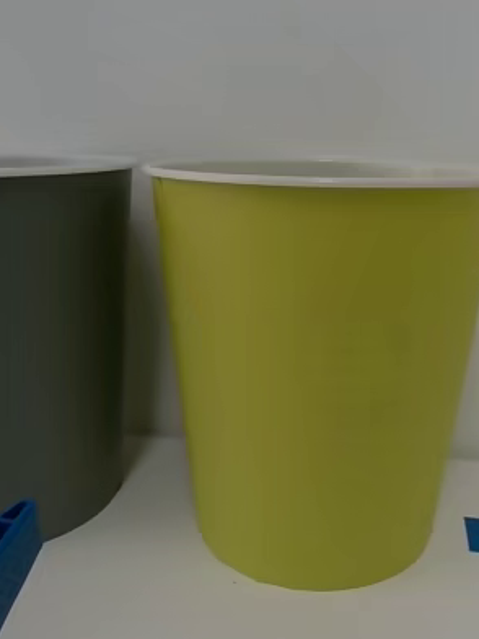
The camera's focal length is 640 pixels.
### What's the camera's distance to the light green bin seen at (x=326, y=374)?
About 31.2cm from the camera.

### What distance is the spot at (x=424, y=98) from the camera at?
Somewhere near 42.3cm.

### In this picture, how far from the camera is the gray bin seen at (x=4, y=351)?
Around 35.5cm.

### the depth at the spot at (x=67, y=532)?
Looks like 41.7cm.

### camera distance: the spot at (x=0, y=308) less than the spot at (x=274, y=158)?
Yes

